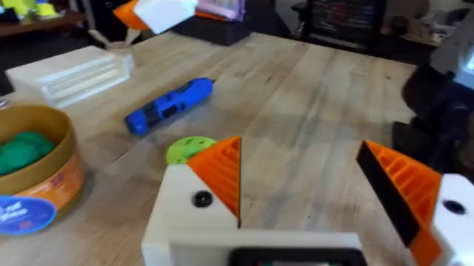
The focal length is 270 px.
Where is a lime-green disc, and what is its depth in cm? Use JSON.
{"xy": [188, 145], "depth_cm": 41.6}
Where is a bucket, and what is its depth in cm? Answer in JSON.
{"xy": [41, 188], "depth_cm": 27.3}
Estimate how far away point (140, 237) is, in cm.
31.0
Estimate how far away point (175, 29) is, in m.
0.91
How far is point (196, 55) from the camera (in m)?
0.77
